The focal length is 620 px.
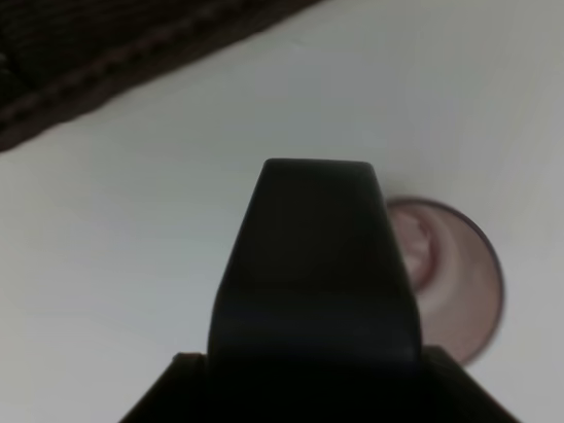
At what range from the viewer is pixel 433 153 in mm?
331

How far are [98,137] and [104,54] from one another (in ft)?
0.17

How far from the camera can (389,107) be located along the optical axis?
0.33 metres

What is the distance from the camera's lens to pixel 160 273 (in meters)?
0.36

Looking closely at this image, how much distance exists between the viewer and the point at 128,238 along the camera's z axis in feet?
1.18

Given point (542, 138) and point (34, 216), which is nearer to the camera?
point (542, 138)

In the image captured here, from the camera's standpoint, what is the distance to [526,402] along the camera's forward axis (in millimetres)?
337

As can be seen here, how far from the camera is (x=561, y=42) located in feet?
1.04

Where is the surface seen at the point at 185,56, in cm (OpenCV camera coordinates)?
(-5.1, -8.3, 33.5)

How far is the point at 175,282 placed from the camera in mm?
358

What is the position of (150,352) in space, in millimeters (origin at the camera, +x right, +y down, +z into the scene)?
(-76, 81, 362)

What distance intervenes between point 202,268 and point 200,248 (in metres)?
0.01

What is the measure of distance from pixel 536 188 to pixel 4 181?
296mm

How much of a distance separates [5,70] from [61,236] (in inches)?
3.75

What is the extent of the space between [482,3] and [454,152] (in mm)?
77

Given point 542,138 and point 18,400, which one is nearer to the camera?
point 542,138

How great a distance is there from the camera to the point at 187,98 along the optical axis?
1.143ft

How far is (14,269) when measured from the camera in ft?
1.21

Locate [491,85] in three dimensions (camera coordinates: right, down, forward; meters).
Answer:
(0.109, -0.065, 0.324)

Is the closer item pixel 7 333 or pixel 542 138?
pixel 542 138

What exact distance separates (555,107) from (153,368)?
26.1cm
